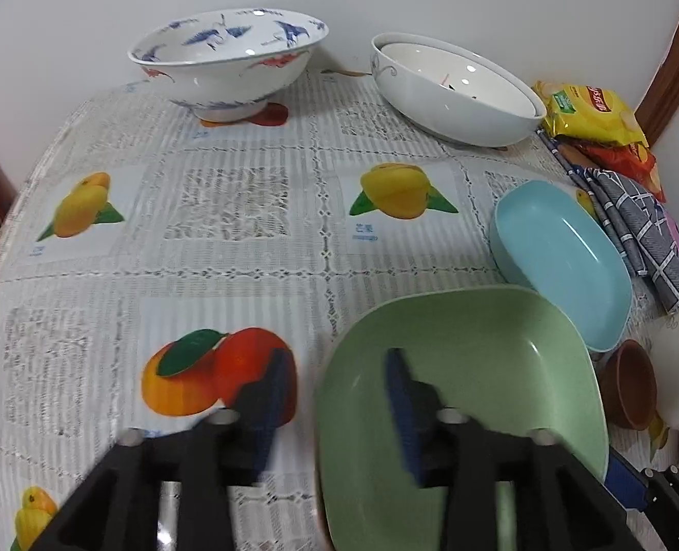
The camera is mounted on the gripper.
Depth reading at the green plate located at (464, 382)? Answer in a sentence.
It's about 15 cm away.
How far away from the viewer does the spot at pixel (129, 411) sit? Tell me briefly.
Roughly 12 cm from the viewpoint.
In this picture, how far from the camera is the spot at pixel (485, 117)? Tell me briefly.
22 cm from the camera.
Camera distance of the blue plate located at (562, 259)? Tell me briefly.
Roughly 22 cm.
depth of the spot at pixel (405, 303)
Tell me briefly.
Depth: 14 cm.
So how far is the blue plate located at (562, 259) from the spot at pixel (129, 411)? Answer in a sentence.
That's roughly 32 cm.
